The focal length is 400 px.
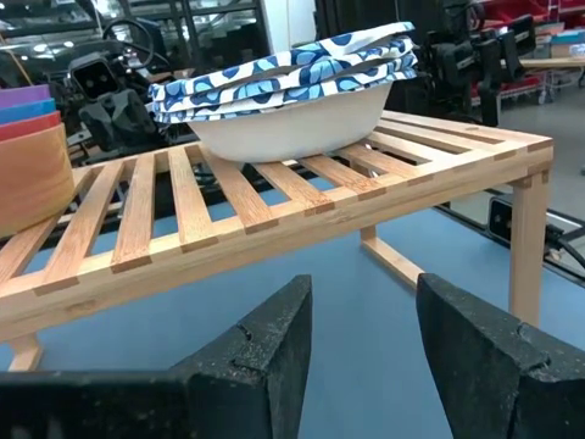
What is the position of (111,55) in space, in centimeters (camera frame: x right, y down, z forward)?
(-25.1, -22.8, 57.3)

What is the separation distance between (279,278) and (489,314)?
16.80 inches

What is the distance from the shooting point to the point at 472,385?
70mm

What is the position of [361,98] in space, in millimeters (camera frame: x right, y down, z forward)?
(41, -72, 233)

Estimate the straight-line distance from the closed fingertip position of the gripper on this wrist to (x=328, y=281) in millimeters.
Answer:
363

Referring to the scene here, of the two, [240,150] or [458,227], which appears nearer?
[240,150]

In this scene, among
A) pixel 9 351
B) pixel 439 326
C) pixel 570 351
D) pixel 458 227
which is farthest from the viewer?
pixel 458 227

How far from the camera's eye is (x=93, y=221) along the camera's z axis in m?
0.219

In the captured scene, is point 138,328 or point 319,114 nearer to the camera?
point 319,114

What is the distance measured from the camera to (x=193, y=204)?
21.5 centimetres

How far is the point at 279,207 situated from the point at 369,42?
0.109 m

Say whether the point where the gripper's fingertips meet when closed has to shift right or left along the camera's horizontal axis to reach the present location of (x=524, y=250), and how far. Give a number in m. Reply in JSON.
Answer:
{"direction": "right", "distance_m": 0.129}

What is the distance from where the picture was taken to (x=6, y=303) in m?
0.157

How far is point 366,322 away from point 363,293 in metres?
0.053

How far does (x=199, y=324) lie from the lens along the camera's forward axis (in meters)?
0.428

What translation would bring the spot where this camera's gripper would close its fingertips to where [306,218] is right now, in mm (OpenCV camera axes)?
(-13, -21, 76)

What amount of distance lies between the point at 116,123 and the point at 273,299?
1.598 feet

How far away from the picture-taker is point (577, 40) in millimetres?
3212

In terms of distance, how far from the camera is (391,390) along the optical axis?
0.976 feet

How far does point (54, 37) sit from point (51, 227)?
12.956 ft

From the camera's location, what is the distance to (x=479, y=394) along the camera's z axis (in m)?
0.067

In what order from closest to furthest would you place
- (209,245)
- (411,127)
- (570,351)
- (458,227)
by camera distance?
(570,351) < (209,245) < (411,127) < (458,227)

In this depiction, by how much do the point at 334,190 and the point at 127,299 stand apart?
10.5cm

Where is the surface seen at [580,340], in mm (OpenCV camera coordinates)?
(238, 101, 303)

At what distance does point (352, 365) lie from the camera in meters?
0.333

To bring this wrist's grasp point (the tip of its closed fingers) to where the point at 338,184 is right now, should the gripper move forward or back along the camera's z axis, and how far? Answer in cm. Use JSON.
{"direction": "forward", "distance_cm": 9.9}

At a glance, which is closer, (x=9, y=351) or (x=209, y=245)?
(x=209, y=245)
